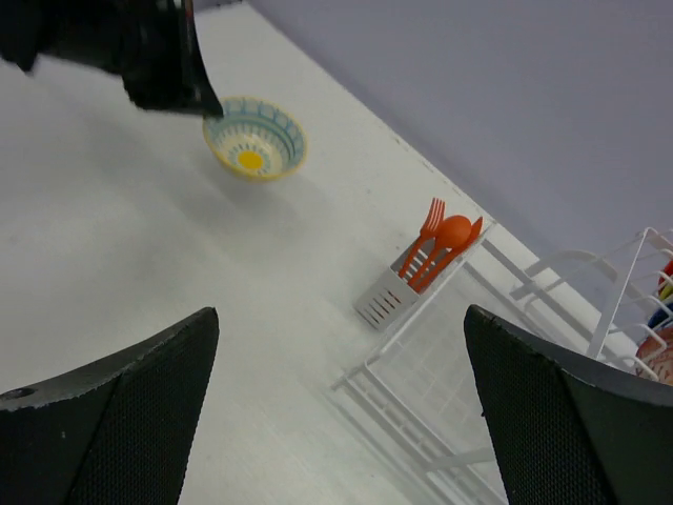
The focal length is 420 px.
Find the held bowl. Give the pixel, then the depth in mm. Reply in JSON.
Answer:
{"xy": [256, 139], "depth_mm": 540}

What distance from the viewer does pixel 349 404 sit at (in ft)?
1.581

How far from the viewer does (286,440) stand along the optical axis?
439 millimetres

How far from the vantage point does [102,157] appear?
0.526 meters

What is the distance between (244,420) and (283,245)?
22.5 centimetres

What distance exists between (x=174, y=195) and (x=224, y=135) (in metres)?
0.103

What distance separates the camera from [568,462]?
0.272 ft

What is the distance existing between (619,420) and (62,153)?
2.022 ft

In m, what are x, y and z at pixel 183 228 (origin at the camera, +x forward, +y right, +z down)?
(0.517, -0.202, -0.038)

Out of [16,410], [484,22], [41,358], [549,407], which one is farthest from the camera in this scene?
[484,22]

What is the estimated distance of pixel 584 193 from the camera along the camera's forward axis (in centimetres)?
63.8

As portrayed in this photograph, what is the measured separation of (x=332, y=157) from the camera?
26.38 inches

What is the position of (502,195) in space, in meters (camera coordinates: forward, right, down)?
(0.726, 0.277, -0.112)

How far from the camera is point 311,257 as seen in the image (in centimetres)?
56.2

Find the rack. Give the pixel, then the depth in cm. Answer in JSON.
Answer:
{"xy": [421, 391], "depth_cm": 51.7}

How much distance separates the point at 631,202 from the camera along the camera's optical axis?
60.4 centimetres

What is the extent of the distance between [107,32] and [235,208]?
0.918ft

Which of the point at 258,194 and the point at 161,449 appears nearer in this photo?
the point at 161,449

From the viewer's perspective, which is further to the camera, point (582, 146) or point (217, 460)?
point (582, 146)
